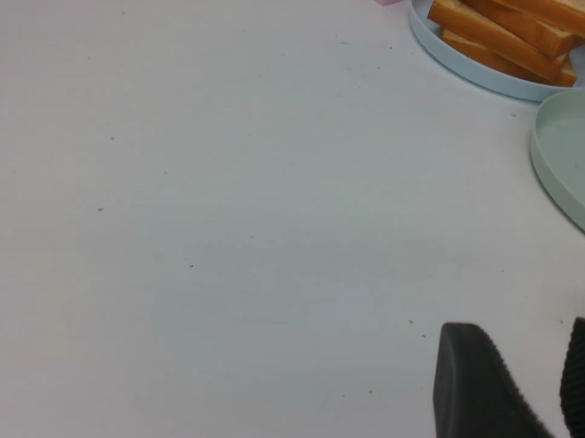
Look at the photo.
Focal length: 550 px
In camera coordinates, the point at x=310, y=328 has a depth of 25 centimetres.
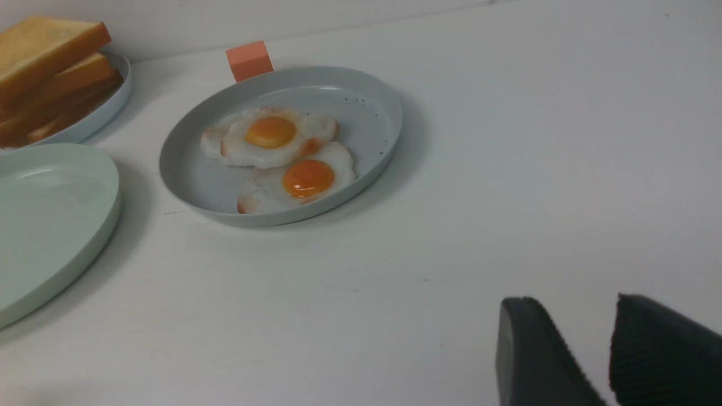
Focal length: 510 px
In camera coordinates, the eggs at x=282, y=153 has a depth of 38 centimetres.
